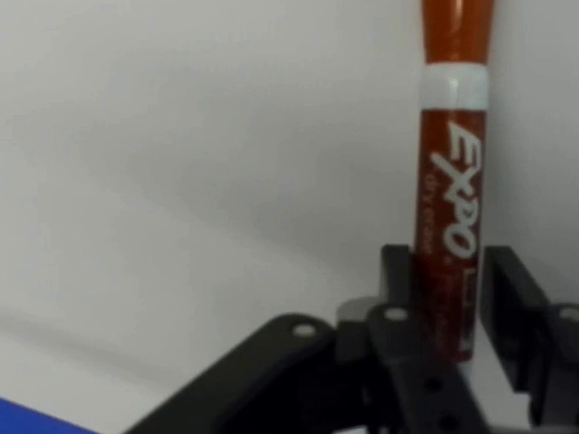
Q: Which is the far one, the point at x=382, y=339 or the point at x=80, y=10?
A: point at x=80, y=10
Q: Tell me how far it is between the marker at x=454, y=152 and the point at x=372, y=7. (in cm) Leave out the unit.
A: 4.3
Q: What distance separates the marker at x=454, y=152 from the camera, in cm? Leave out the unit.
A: 15.4
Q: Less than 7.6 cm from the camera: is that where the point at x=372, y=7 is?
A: No
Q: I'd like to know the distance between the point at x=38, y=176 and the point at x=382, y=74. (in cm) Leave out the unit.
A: 10.6
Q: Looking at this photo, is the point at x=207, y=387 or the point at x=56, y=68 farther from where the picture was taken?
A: point at x=56, y=68
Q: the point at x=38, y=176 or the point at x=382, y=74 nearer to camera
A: point at x=382, y=74
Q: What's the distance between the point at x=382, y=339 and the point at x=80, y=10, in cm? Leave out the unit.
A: 11.7
